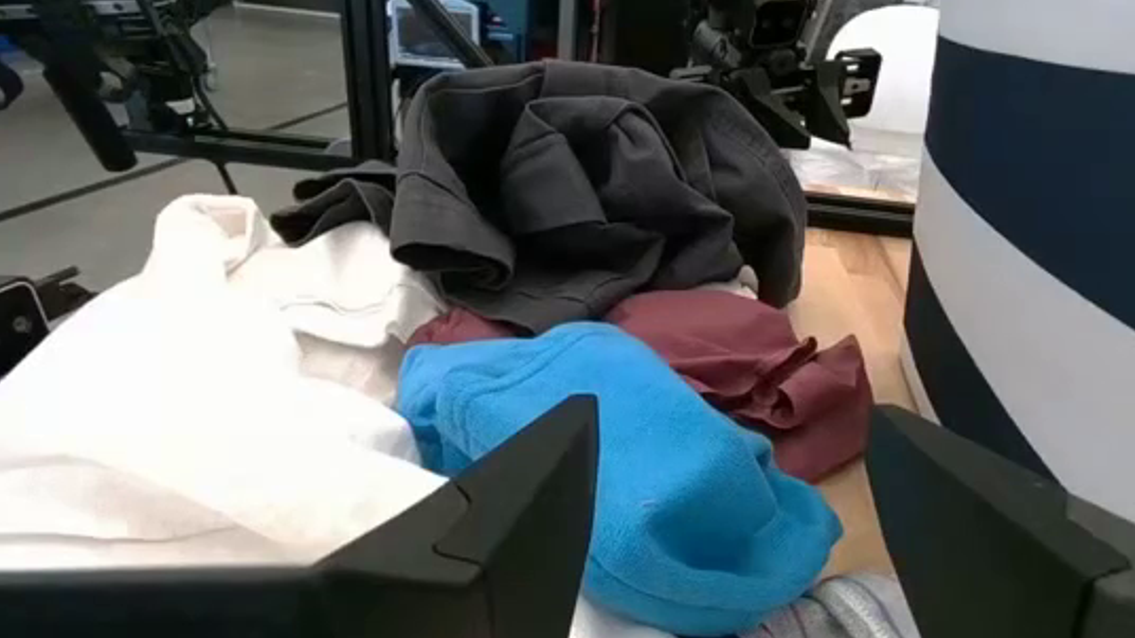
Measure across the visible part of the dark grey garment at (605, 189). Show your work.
True span ≈ 34.1 cm
Edge pixels: (276, 226), (788, 169)
Span in the image = √((788 − 276)² + (226 − 169)²) = 515 px
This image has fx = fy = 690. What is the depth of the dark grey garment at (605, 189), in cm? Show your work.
Distance from the camera = focal length × true span / span in the image = 690 × 34.1 / 515 = 45.7 cm
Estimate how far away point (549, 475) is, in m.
0.076
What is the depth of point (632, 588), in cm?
19.5
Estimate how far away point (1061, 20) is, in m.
0.213
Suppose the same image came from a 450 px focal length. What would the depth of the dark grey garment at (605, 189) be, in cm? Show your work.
Distance from the camera = focal length × true span / span in the image = 450 × 34.1 / 515 = 29.8 cm
